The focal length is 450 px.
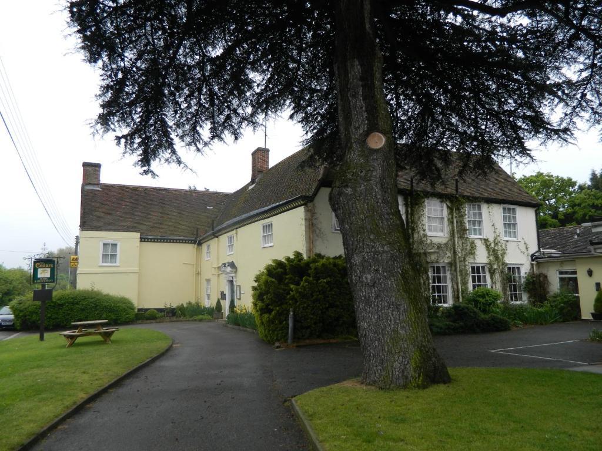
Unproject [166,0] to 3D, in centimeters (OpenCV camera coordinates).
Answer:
(-257, -431, 852)

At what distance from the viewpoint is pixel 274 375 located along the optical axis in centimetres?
953

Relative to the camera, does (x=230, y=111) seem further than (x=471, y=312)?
No

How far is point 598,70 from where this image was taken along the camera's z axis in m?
9.09

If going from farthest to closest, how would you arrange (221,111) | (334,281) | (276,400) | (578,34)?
(334,281) → (221,111) → (578,34) → (276,400)

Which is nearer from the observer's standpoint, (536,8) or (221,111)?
(536,8)

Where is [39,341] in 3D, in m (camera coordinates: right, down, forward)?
(-9.51, 4.22, 16.16)

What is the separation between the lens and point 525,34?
30.2ft

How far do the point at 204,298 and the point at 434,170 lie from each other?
793 inches

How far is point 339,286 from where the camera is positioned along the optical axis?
1457 centimetres

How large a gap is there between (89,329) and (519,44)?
15289mm

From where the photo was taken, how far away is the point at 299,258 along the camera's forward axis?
14.8m

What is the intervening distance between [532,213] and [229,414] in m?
21.0

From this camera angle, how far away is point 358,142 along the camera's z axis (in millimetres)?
7766

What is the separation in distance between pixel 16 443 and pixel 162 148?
21.0ft

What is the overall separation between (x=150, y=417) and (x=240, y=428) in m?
1.56

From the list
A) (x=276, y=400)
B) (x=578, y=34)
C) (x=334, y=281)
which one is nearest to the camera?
(x=276, y=400)

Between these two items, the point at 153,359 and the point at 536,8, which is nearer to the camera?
the point at 536,8

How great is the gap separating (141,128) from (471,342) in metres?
11.3

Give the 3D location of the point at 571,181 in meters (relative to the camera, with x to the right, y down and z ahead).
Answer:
(25.97, -4.20, 42.69)

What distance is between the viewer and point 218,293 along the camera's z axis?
25688 mm

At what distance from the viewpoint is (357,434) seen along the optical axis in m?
5.15

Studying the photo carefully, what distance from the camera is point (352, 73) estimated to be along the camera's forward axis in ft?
26.4
